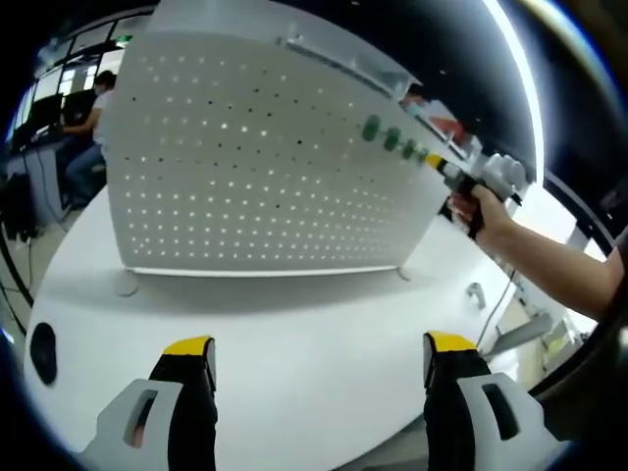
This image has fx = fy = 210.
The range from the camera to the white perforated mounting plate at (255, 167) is 261 mm.
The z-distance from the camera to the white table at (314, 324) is 346 mm.
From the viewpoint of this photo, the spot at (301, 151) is 272 mm away.
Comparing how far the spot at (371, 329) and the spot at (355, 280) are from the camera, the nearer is the spot at (371, 329).
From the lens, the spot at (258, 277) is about 389 mm away.
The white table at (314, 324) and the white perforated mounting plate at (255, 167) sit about 272 mm from each other.
